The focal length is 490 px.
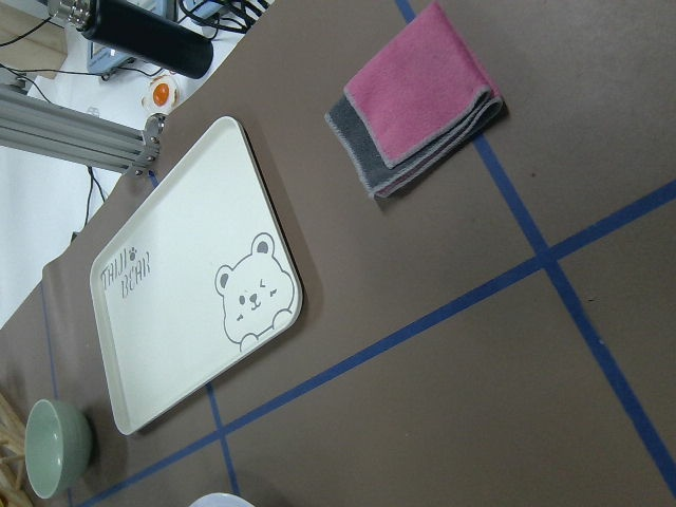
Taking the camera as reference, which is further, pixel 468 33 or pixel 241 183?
pixel 241 183

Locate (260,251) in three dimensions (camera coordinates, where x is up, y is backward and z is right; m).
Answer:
(0.000, -0.520, -0.083)

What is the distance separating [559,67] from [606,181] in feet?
0.299

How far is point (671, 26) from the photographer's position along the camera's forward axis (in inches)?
12.00

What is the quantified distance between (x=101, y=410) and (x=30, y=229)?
2.382 ft

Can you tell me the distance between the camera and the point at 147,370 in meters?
0.633

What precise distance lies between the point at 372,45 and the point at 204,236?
0.952 feet

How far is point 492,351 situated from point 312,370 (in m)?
0.178

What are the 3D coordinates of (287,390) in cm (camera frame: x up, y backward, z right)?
(-13.6, -47.9, -5.0)

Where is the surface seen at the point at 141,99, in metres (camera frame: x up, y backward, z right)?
(0.290, -0.929, -0.376)

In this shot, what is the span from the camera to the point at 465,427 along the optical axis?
0.364 meters

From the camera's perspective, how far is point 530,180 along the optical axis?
1.151ft

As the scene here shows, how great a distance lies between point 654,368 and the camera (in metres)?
0.293

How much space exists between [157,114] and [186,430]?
0.482 metres

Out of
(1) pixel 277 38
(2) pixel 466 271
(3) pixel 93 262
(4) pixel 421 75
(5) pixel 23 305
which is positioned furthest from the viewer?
(5) pixel 23 305

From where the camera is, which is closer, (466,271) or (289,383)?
(466,271)

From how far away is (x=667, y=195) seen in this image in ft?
0.978

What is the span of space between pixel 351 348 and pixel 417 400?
7.7 centimetres

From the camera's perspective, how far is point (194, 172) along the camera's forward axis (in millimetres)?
611

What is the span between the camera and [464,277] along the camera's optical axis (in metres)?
0.375

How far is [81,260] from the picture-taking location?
2.576ft

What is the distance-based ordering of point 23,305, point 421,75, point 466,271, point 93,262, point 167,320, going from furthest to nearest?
1. point 23,305
2. point 93,262
3. point 167,320
4. point 421,75
5. point 466,271

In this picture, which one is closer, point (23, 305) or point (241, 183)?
point (241, 183)
